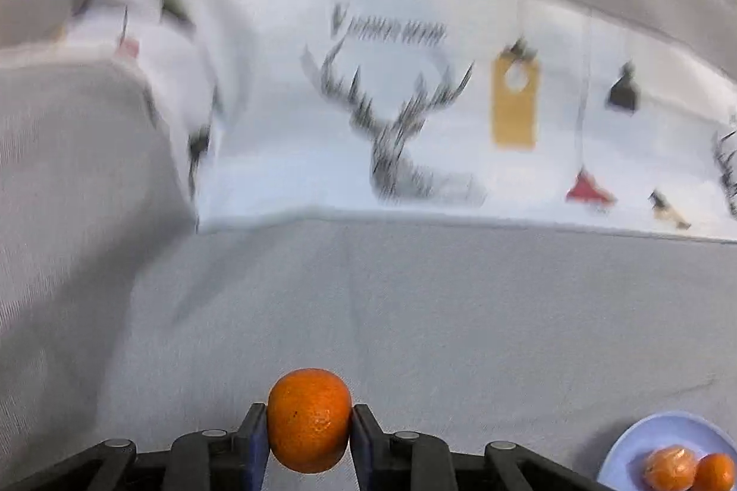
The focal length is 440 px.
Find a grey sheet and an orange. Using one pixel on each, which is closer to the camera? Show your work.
Grey sheet: at (39, 301), depth ~ 16.3 cm
Orange: at (310, 403), depth ~ 13.9 cm
Comparison: 13.9 < 16.3
Answer: orange
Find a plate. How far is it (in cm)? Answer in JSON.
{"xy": [621, 472], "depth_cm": 22.4}
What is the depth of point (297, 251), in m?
0.358
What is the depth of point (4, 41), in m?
0.374
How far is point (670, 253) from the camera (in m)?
0.392
